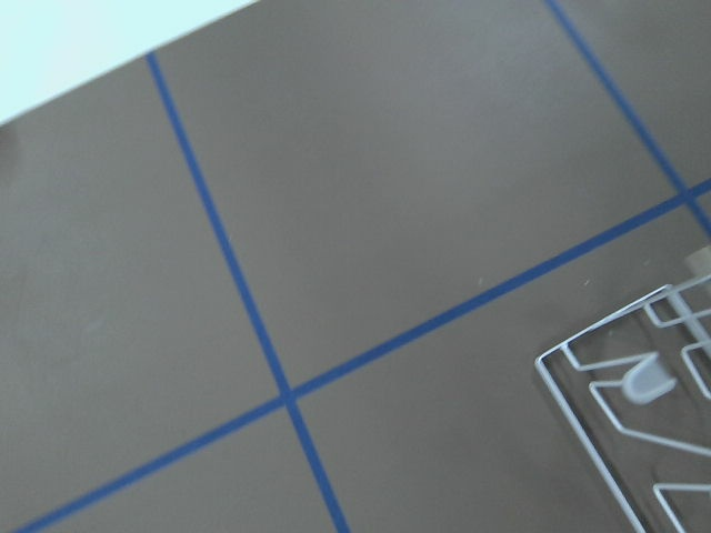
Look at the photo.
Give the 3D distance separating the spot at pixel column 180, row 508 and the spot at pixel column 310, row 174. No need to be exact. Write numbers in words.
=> Thirty-three centimetres
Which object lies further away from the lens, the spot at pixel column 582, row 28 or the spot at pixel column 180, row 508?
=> The spot at pixel column 582, row 28
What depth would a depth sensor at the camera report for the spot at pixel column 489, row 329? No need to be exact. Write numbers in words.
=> Forty-six centimetres
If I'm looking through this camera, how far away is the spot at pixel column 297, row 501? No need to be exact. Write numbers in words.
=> Forty-four centimetres
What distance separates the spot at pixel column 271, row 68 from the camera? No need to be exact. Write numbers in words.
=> Fifty-five centimetres
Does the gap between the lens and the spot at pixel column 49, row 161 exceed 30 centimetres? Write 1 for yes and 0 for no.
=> 1
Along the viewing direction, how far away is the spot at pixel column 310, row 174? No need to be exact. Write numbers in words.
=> Fifty-one centimetres
